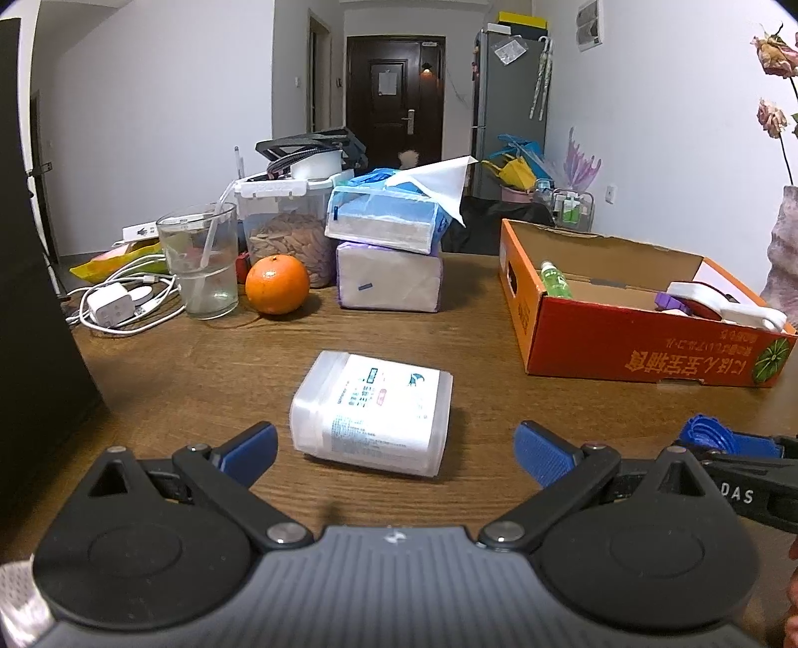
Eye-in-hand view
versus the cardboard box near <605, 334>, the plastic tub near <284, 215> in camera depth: farther
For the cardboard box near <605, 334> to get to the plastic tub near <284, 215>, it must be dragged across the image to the left.
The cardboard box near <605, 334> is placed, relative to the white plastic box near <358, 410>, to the right in this shot.
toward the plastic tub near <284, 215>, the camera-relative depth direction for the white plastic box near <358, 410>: farther
